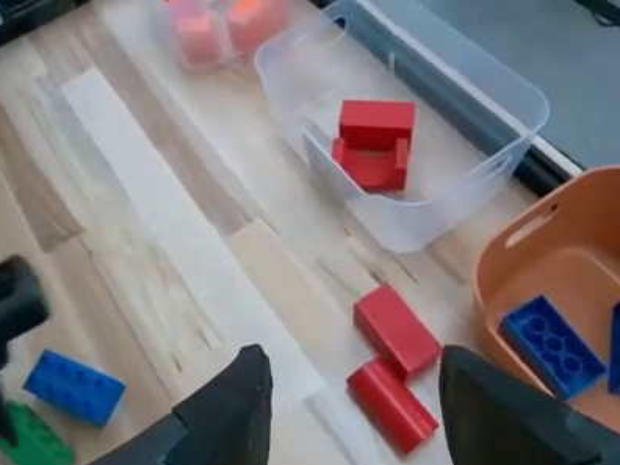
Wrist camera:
length the blue block at (550,346) please
[A] 3.2 cm
[B] 1.7 cm
[C] 0.8 cm
[D] 6.3 cm
[D]
Can you estimate how wide the blue block at (550,346) actually is?
[A] 3.7 cm
[B] 6.6 cm
[A]
Distance between the orange bin at (616,235) and the small green studded plastic brick at (41,454) please
[A] 41.9 cm
[B] 80.3 cm
[C] 153.7 cm
[D] 294.3 cm
[A]
